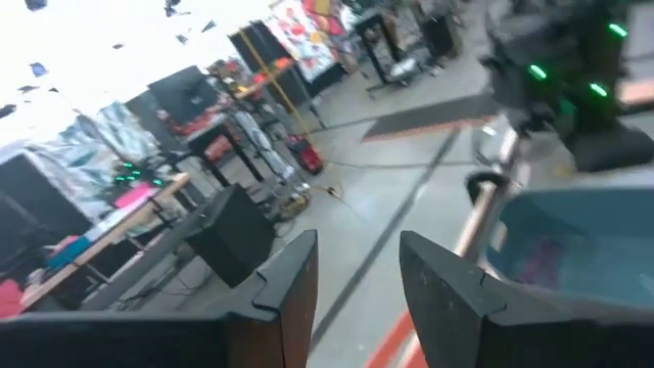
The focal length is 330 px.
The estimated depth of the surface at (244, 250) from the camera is 2.33 metres.
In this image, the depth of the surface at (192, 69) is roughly 3.04 metres.
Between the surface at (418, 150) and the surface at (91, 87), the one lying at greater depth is the surface at (91, 87).
